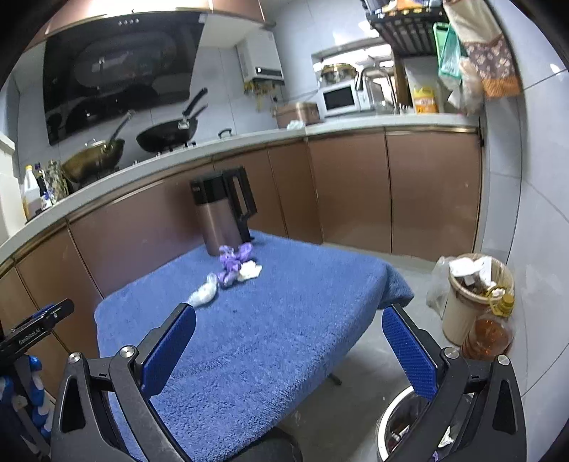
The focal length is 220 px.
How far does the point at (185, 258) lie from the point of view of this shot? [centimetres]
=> 66.1cm.
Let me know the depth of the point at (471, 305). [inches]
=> 18.9in.
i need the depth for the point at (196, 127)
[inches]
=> 34.1in.
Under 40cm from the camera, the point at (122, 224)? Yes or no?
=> No.
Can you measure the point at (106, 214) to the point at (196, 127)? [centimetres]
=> 60.8cm.
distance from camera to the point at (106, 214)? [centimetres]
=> 48.0cm.
